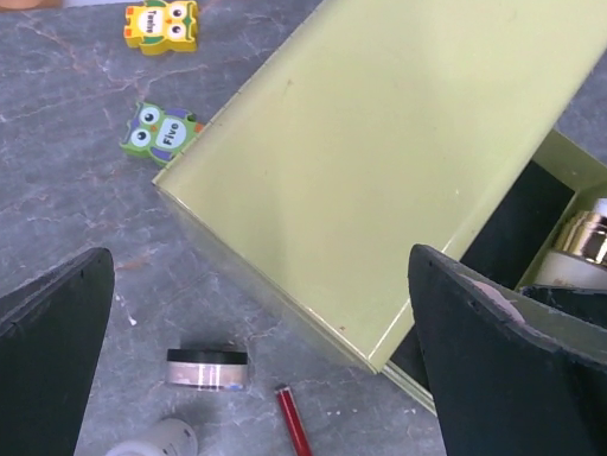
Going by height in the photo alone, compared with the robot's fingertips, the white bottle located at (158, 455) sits lower.
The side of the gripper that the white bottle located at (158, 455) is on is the left.
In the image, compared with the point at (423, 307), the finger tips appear higher.
